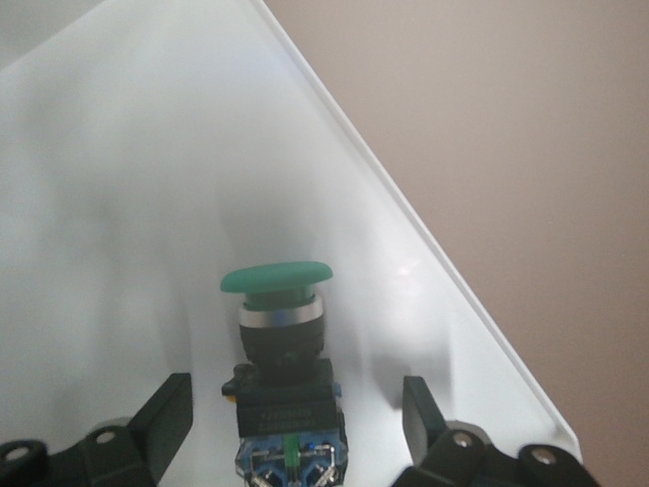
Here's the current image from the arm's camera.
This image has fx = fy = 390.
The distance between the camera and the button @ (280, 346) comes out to 0.130 m.
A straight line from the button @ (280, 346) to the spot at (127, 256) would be 0.078 m long.
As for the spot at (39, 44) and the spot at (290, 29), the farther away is the spot at (290, 29).
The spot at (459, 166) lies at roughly 0.213 m from the camera.
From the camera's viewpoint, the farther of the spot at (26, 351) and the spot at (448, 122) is the spot at (448, 122).
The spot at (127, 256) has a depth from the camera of 0.160 m.
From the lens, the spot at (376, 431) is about 0.167 m away.
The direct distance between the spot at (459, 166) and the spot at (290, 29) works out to 0.116 m.
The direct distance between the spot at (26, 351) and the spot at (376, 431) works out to 0.149 m.
